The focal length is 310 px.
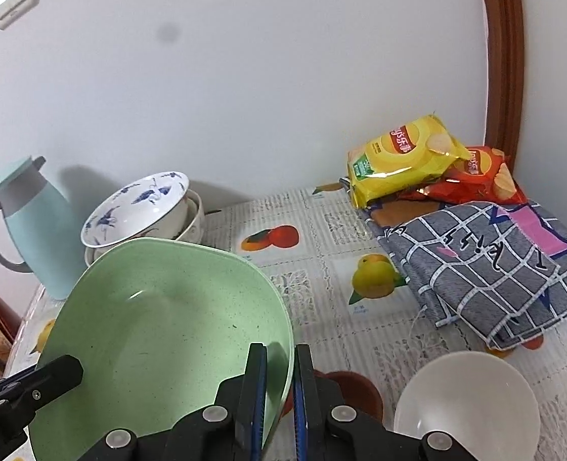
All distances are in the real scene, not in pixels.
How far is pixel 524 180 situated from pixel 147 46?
0.721 metres

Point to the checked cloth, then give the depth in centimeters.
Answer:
(495, 268), 29.2 centimeters

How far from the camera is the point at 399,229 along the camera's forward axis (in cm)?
34.8

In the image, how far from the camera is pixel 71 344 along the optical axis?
13.6 cm

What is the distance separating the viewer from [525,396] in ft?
0.526

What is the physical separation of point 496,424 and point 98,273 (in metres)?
0.311

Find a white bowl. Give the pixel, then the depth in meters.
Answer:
[469,408], 0.197 meters

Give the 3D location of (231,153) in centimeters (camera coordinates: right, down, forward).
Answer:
(-8.5, -12.9, 50.5)

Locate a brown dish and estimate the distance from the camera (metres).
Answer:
[353,386], 0.234 metres

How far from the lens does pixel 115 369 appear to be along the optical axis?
139 millimetres

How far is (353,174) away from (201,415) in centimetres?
40.9

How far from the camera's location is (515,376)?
0.574ft

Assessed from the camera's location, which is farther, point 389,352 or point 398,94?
point 398,94

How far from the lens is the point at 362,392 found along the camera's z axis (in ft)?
0.746

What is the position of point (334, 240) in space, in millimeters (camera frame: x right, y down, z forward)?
(70, 13, 425)

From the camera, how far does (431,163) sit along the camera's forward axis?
15.06 inches

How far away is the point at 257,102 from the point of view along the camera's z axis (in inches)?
18.28

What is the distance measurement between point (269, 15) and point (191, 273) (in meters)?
0.424

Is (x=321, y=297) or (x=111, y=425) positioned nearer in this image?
(x=111, y=425)
